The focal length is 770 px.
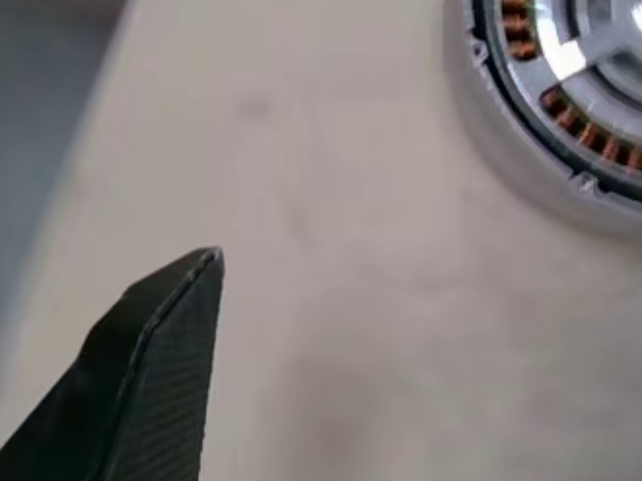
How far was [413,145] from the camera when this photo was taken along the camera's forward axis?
0.561 ft

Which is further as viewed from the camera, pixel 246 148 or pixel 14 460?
pixel 246 148

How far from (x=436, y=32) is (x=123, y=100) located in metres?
0.072

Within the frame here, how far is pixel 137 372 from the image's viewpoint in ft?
0.253

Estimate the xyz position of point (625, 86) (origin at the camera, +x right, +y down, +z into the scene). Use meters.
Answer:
(0.065, -0.033, 0.158)

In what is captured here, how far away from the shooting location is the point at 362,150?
0.171 m

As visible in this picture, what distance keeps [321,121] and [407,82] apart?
22mm

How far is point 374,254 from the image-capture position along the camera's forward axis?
16.8cm

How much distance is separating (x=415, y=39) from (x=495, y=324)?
67 millimetres

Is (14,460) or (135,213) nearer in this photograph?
(14,460)

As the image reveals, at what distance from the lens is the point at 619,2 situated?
161 mm

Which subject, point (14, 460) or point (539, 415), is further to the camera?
point (539, 415)

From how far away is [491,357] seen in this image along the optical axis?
0.165 meters

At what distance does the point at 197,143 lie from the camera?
17.0 cm

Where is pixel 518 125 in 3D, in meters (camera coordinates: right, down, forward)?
(0.043, -0.025, 0.165)

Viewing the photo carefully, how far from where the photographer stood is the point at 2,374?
0.159m

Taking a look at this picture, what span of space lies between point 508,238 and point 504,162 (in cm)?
1.7

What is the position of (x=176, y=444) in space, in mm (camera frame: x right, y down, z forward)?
(-15, 22, 86)

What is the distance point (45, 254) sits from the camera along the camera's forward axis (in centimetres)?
16.4

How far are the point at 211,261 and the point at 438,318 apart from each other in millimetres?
77
